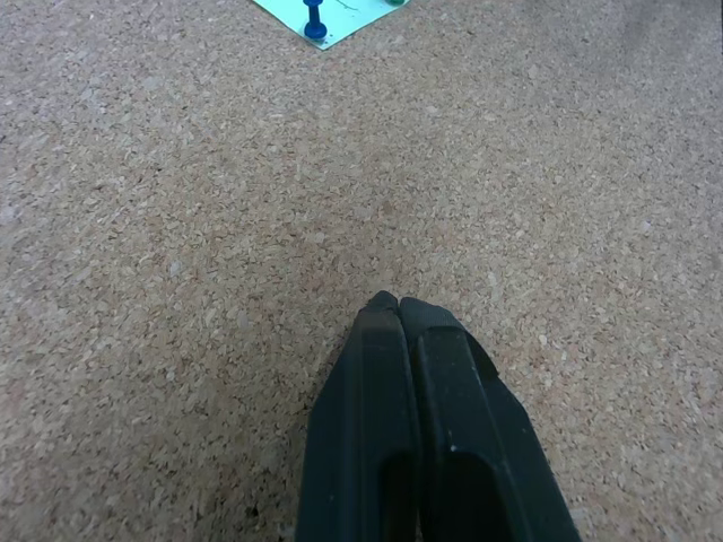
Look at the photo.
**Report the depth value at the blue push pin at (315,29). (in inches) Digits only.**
6.0

